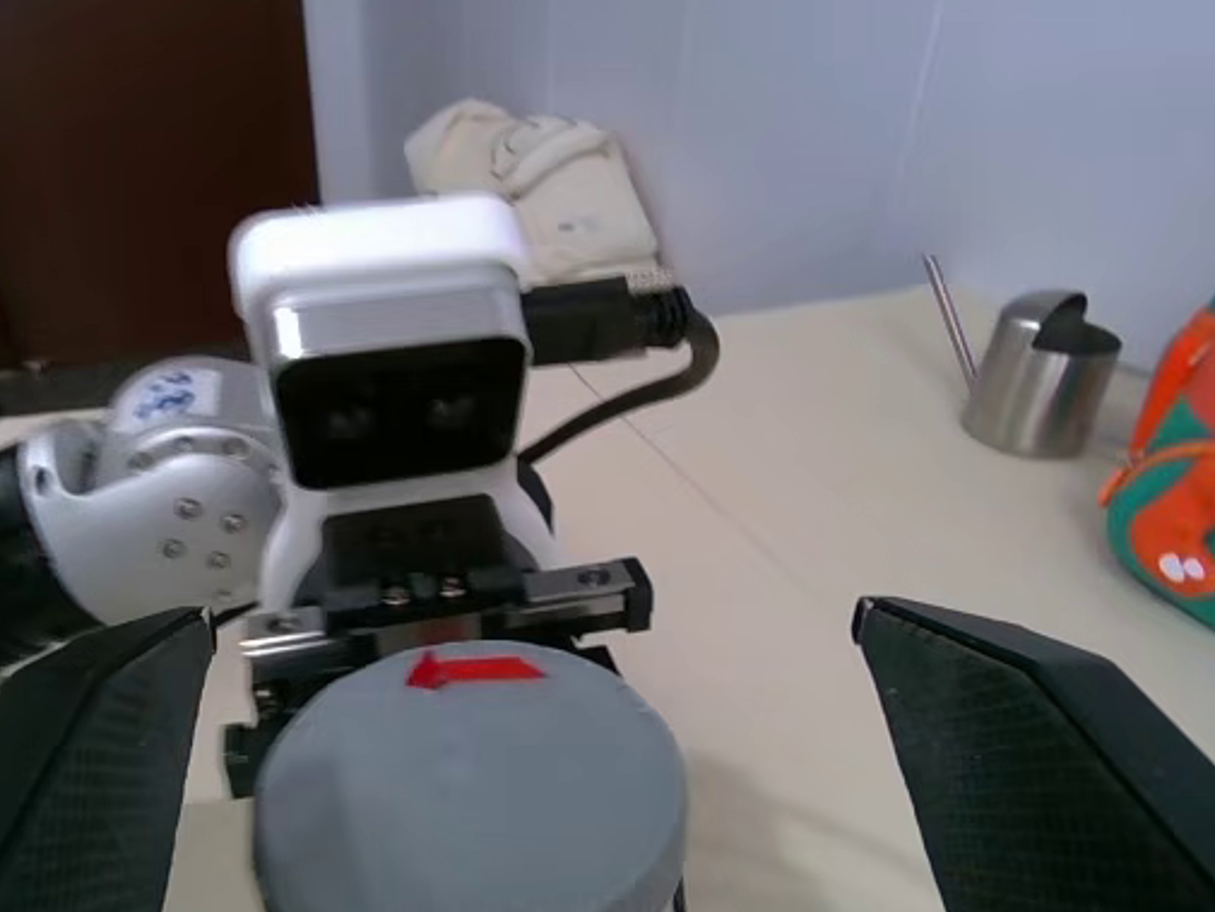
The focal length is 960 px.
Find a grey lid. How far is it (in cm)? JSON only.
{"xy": [472, 841], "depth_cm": 10.1}
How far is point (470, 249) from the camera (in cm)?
14.3
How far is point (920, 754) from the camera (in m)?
0.092
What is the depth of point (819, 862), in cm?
35.3
